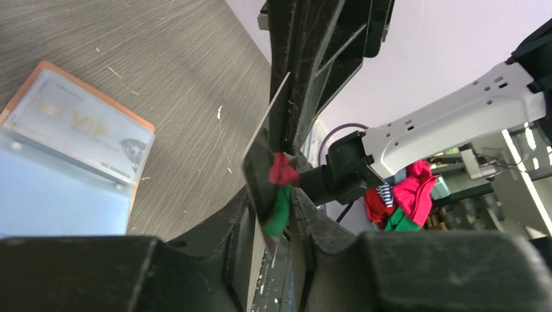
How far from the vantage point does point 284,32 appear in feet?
0.39

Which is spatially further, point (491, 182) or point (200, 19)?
point (491, 182)

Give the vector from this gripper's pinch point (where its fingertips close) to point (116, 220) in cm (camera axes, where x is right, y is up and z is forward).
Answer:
(-11.9, -3.0, 6.4)

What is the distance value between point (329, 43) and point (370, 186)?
0.31 m

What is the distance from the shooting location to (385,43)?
604 mm

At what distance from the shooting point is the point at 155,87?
31.8 cm

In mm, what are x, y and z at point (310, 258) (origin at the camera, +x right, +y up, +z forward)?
(9, -27, 74)

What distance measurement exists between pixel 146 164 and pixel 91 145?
0.06m

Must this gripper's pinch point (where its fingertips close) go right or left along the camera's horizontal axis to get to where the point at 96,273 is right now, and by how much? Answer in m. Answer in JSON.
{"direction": "left", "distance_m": 0.018}

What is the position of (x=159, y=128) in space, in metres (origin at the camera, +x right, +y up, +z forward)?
(-0.124, 0.032, 0.299)

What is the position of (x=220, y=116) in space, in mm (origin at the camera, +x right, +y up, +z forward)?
(-78, 60, 401)

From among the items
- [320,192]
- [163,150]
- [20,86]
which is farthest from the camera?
[320,192]

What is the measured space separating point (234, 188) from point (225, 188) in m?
0.02

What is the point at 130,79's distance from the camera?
0.29 metres

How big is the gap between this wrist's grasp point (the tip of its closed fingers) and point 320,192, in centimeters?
30.3

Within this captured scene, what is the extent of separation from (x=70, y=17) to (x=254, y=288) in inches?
13.20

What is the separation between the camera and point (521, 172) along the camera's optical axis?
75.9 cm

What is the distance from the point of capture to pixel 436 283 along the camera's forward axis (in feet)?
0.10

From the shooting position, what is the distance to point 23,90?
206 millimetres

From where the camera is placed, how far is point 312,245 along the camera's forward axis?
0.241 ft

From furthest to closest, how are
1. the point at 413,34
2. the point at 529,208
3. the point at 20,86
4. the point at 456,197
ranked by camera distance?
the point at 456,197
the point at 529,208
the point at 413,34
the point at 20,86

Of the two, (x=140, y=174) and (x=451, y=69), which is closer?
(x=140, y=174)

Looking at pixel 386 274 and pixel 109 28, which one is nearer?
pixel 386 274

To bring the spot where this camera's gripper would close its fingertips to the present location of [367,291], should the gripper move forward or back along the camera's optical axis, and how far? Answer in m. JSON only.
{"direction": "back", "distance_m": 0.111}

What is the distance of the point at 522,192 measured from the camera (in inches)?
30.92

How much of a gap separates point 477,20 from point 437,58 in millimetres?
91

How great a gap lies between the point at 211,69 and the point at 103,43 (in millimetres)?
164
